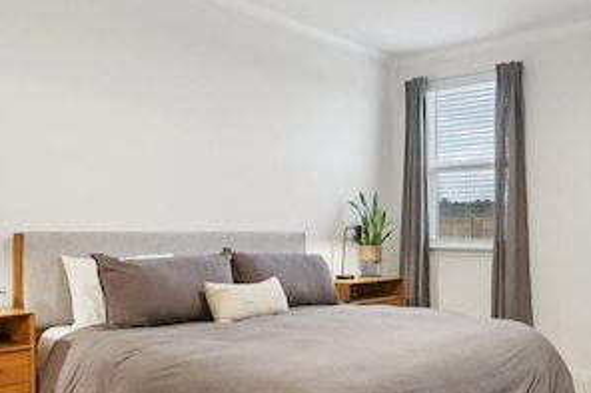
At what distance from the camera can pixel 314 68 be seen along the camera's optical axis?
16.3 feet

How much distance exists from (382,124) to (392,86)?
1.23ft

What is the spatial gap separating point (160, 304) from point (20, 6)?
1.65 metres

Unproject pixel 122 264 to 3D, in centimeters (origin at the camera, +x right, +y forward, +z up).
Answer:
(-83, 336, -35)

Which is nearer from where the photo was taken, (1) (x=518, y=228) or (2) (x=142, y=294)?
(2) (x=142, y=294)

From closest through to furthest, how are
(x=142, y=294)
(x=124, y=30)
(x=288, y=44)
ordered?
(x=142, y=294)
(x=124, y=30)
(x=288, y=44)

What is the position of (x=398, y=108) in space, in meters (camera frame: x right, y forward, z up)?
(0.92, 5.58, 0.76)

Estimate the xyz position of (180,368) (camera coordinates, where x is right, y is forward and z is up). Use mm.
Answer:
(-402, 2355, -628)

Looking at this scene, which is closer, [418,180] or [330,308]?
[330,308]

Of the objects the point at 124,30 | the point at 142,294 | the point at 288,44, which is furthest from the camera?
the point at 288,44

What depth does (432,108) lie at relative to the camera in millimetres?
5403

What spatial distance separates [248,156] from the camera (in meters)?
4.50

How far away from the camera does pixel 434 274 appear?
17.0 ft

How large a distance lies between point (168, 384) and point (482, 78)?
3710 mm

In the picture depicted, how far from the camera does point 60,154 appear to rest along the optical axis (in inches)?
145

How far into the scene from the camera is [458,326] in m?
2.91

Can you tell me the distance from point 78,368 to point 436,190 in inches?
132

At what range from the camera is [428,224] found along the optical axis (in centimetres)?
523

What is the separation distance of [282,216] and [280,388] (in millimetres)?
2721

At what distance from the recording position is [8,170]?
11.5 feet

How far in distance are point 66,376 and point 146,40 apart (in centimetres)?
203

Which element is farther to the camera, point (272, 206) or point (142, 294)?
point (272, 206)

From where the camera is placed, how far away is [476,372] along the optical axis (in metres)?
2.48
